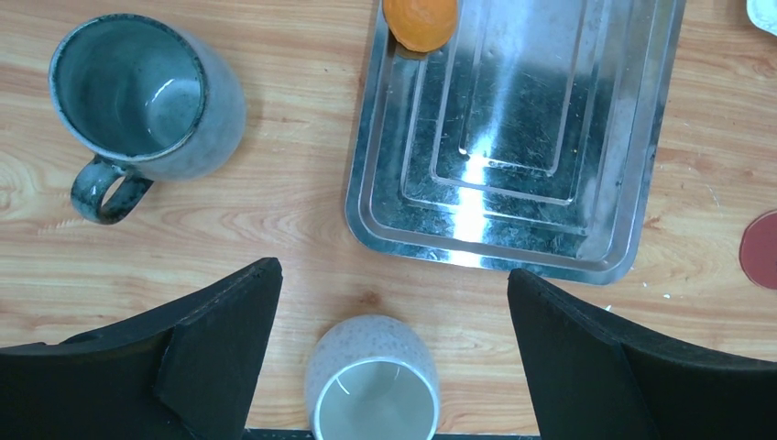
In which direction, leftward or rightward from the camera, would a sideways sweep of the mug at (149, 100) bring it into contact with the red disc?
rightward
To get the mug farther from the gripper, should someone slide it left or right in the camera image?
left
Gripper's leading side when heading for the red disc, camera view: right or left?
right
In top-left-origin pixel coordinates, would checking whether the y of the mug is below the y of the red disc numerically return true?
yes
